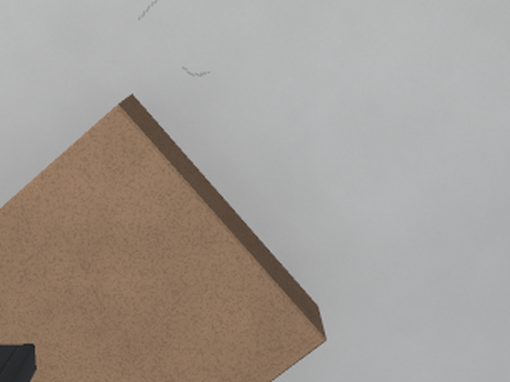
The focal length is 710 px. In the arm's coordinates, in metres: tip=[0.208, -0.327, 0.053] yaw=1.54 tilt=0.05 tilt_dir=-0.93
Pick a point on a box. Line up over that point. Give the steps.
Box: at (97, 306)
Spot straight below the gripper: (262, 168)
Error right in the image: about -0.052 m
Error up in the image: about -0.038 m
Image right, in the arm's axes = (cos(yaw), sin(yaw)) = (cos(1.54), sin(1.54)) = (0.031, 1.000)
Image up, in the arm's axes = (-sin(yaw), cos(yaw)) = (-1.000, 0.031)
Move = error right * image right + error up * image up = -0.052 * (0.031, 1.000) + (-0.038) * (-1.000, 0.031) = (0.036, -0.053) m
New position = tip + move = (0.208, -0.327) + (0.036, -0.053) = (0.244, -0.380) m
Length of the move = sqrt(0.036^2 + (-0.053)^2) = 0.064 m
Lined up already (within 0.02 m)? 0.064 >= 0.02, so no
